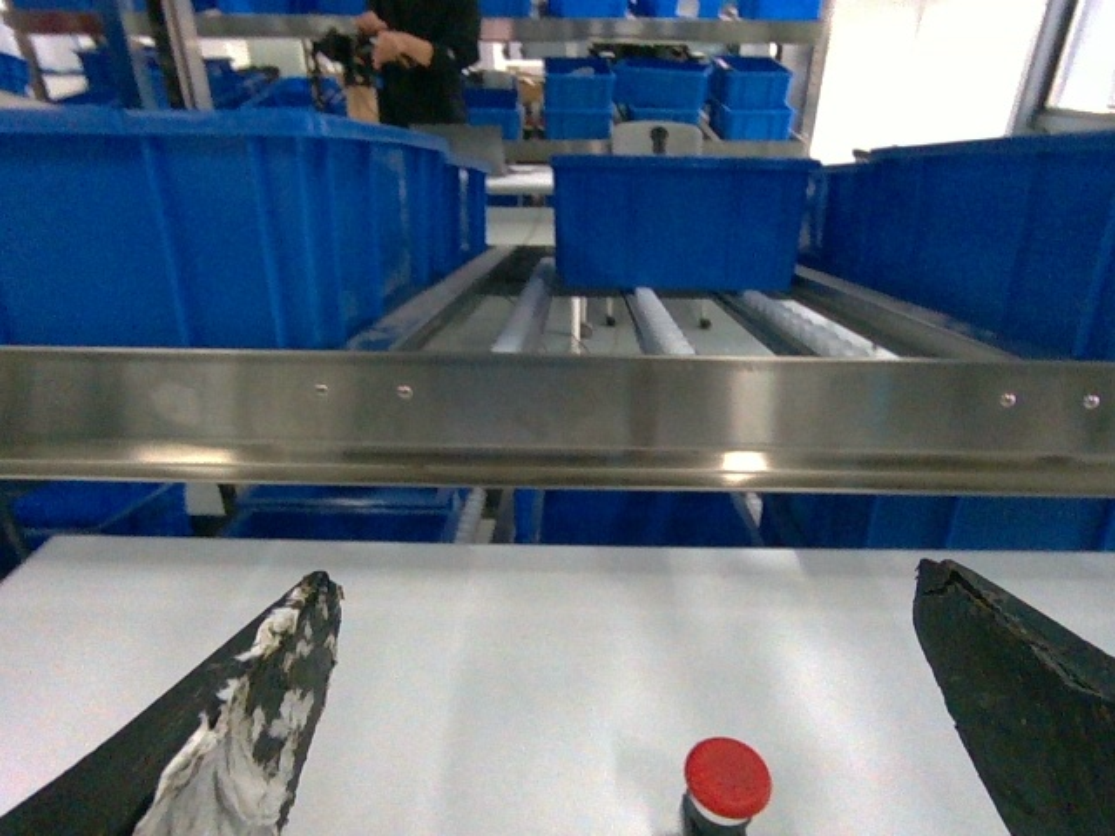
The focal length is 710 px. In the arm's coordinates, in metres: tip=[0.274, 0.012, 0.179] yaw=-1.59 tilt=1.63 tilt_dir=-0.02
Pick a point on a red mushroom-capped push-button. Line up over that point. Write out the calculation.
Red mushroom-capped push-button: at (725, 777)
Going straight down, the gripper lands: below the picture
Error right in the picture ~ 0.063 m
Error up in the picture ~ 0.126 m
Picture right, in the arm's axes = (cos(yaw), sin(yaw)) = (cos(-1.59), sin(-1.59)) = (-0.019, -1.000)
Picture up, in the arm's axes = (-sin(yaw), cos(yaw)) = (1.000, -0.019)
Move = error right * picture right + error up * picture up = 0.063 * (-0.019, -1.000) + 0.126 * (1.000, -0.019) = (0.125, -0.065) m
New position = tip + move = (0.274, 0.012) + (0.125, -0.065) = (0.399, -0.053) m
Distance to move = sqrt(0.125**2 + (-0.065)**2) = 0.141 m
Already lined up (within 0.02 m)? 0.141 >= 0.02, so no
